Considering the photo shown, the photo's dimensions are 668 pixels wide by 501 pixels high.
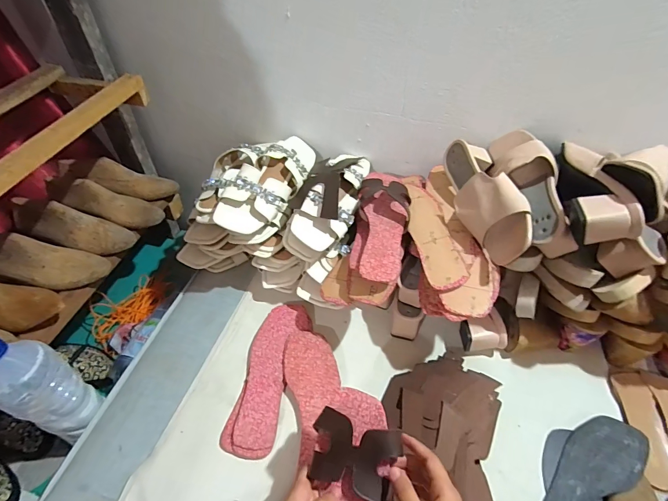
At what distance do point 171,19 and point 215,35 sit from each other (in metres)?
0.090

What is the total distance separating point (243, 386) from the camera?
0.585m

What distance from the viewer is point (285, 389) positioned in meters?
0.580

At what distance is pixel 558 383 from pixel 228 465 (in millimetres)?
532

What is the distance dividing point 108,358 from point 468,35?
0.894 m

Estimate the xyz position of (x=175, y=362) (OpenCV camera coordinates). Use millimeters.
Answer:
(-273, 193, 627)

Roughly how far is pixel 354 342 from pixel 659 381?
0.509 metres

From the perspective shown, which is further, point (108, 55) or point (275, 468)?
point (108, 55)

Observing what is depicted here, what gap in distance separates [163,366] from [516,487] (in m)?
0.570

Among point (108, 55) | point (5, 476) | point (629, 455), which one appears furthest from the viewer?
point (108, 55)

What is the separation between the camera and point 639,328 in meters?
0.547

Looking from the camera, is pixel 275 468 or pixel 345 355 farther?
pixel 345 355

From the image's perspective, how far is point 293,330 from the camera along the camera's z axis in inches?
25.16

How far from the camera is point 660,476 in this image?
1.667 ft

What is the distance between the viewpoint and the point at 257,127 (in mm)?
761

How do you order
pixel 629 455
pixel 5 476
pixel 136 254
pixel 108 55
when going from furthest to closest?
1. pixel 136 254
2. pixel 108 55
3. pixel 5 476
4. pixel 629 455

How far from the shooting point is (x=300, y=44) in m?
0.622

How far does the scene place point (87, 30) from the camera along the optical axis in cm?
64.9

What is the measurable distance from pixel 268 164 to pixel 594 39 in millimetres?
543

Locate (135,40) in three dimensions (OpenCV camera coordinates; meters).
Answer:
(-0.380, -0.402, 0.694)

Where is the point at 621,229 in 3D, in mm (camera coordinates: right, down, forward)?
(345, -25, 428)

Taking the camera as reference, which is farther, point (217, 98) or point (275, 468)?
point (217, 98)

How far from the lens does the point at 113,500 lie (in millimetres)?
490
